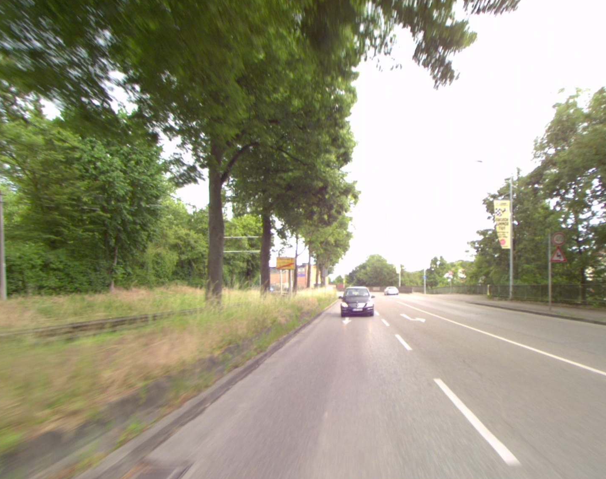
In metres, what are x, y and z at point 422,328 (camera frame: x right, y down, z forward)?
(4.62, 3.36, 13.86)

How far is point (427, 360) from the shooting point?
777 centimetres

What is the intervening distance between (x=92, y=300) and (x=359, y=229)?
849 inches

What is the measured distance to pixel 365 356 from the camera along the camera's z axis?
8.74 meters

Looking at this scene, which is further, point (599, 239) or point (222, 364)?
point (599, 239)

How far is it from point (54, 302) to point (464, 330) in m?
22.0

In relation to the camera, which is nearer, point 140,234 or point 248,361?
point 248,361

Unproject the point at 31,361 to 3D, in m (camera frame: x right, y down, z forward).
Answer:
(-2.76, 1.29, 4.24)

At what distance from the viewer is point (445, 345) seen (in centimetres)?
964

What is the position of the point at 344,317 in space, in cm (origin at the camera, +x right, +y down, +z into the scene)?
(231, 417, 1991)

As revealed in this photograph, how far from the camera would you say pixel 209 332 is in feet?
26.3

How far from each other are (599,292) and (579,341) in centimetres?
1013

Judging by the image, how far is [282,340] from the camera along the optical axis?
36.3 feet

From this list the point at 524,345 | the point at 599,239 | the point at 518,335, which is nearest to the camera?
the point at 524,345

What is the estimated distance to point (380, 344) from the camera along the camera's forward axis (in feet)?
34.2

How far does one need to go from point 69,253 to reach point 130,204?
5113 millimetres

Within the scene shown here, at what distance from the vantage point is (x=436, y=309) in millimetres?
22881

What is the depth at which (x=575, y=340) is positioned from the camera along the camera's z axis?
947 cm

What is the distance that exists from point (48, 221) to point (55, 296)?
4.36 m

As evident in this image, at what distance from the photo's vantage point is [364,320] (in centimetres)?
1813

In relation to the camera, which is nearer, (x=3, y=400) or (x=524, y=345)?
(x=3, y=400)

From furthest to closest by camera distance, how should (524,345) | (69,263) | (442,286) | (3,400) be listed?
(442,286), (69,263), (524,345), (3,400)

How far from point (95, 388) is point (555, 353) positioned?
8689mm
